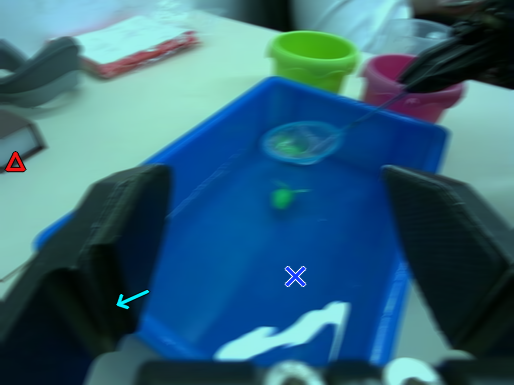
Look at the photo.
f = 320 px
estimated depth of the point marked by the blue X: 24.8 centimetres
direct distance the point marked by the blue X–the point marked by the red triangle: 32.5 centimetres
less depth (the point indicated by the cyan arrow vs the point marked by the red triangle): the point indicated by the cyan arrow
